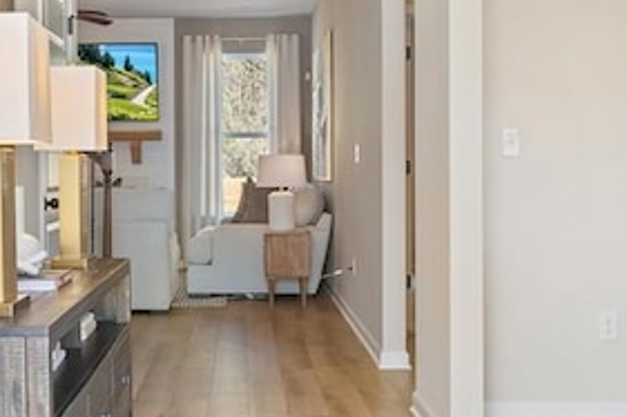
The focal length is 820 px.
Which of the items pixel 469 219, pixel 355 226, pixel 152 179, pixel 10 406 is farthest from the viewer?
pixel 152 179

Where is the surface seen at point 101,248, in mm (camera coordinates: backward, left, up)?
(-6017, 1596, -301)

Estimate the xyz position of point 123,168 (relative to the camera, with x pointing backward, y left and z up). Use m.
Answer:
(-8.50, 2.02, 0.43)

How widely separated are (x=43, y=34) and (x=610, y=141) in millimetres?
2505

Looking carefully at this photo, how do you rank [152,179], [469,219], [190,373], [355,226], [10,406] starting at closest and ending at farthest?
[10,406]
[469,219]
[190,373]
[355,226]
[152,179]

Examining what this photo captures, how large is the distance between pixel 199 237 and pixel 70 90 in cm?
416

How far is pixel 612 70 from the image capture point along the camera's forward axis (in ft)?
11.6

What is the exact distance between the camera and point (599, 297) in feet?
11.7

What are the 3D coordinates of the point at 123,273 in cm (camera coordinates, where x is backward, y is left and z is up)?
(-279, 66, -22)

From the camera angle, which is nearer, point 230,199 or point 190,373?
point 190,373

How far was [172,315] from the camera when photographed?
5.81 metres

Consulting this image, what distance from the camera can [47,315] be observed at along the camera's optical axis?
1771mm

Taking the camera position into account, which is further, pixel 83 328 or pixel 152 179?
pixel 152 179

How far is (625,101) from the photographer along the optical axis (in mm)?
3548

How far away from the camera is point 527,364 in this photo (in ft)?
11.6

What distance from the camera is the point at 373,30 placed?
456 cm

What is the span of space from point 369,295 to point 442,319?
5.60 ft

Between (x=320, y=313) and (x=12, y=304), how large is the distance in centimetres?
436

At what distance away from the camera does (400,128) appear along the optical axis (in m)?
4.33

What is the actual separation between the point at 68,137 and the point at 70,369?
0.73 metres

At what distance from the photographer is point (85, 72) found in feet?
8.25

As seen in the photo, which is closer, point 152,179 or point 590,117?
point 590,117

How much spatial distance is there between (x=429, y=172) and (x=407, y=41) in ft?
4.56
